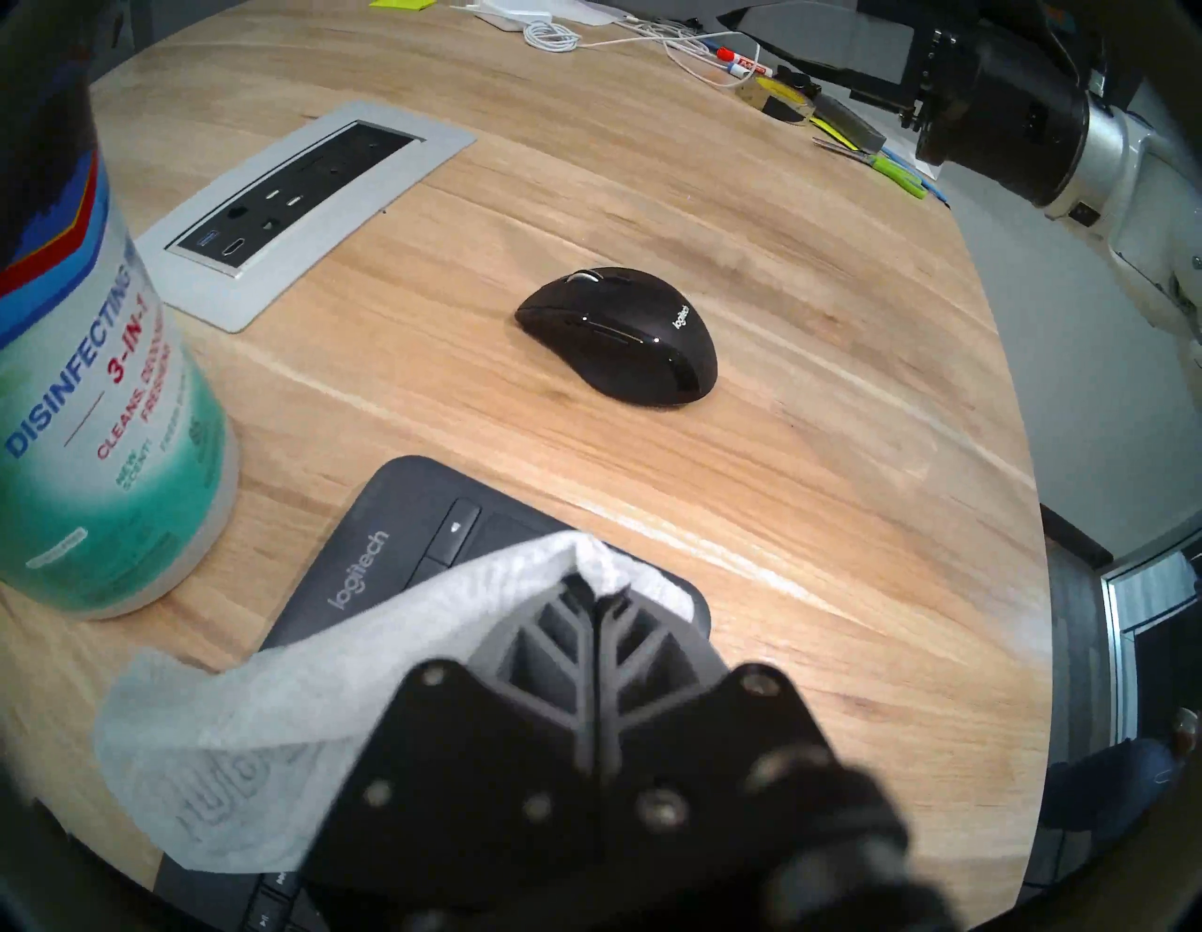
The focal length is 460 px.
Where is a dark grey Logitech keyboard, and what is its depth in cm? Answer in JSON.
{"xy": [384, 546], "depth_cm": 14.9}
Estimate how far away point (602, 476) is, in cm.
20.7
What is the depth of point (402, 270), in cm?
23.9
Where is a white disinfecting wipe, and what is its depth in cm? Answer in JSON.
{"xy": [292, 711], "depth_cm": 11.3}
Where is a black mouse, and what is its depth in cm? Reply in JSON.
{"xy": [621, 335], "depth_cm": 20.6}
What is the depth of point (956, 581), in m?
0.231
